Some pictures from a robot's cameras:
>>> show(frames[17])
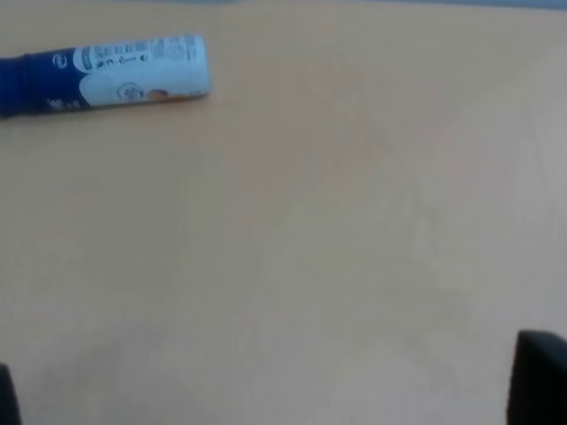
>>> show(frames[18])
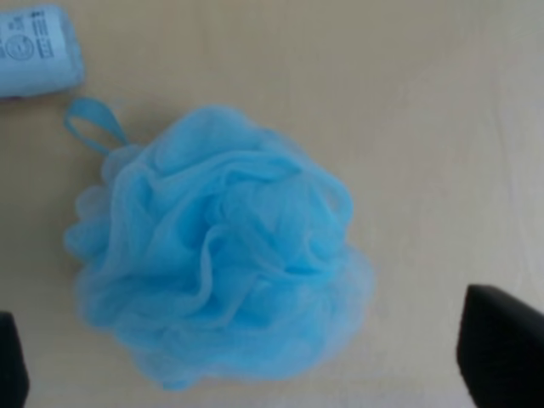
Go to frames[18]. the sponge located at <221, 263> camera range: 222mm
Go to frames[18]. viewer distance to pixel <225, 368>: 232mm
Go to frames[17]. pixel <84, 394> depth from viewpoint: 409mm
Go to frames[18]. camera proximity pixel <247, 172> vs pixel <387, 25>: pixel <247, 172>
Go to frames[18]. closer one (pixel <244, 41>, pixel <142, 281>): pixel <142, 281>
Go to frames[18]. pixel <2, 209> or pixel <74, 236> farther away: pixel <2, 209>
